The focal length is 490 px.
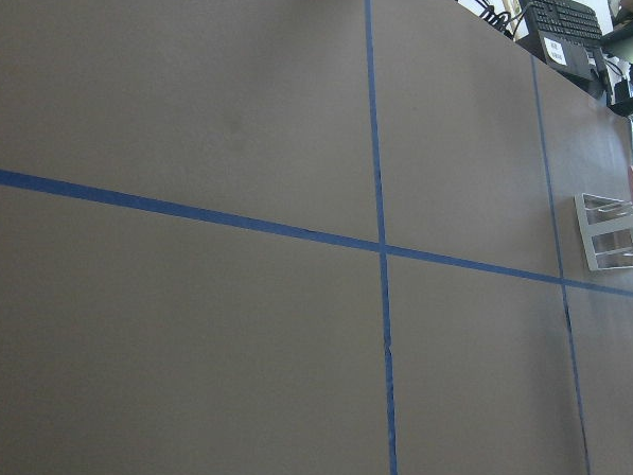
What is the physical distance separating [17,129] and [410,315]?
1.281 feet

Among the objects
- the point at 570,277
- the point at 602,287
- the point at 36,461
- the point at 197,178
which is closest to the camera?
the point at 36,461

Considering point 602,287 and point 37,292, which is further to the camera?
point 602,287

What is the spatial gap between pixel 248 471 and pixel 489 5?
2.903 feet

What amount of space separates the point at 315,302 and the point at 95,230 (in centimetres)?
19.7

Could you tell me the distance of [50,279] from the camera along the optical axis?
0.314 meters

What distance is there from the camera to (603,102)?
4.031 ft

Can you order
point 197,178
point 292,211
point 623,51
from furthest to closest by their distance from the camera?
point 623,51 → point 292,211 → point 197,178

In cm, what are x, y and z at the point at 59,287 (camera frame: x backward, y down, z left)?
(-31.6, 3.3, 16.6)

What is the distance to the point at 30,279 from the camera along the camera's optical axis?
30.7 centimetres

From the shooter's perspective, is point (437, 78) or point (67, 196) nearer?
point (67, 196)

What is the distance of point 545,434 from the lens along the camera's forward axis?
2.092 feet

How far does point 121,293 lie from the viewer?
13.39 inches

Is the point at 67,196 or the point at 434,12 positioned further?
the point at 434,12

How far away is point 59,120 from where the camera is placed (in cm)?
34.0

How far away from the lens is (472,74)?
2.359 feet

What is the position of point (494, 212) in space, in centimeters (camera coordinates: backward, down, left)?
(-67.6, -3.4, -24.3)

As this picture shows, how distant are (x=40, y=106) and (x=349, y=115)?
301 millimetres

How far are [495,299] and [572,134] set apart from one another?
1.465ft

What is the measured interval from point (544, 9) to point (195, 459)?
125.3 centimetres

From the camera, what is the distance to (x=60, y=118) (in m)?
0.341

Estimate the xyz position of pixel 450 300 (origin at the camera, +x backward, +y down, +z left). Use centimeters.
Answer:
(-57.1, 7.3, -15.4)

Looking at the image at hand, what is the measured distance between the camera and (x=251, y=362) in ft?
1.287
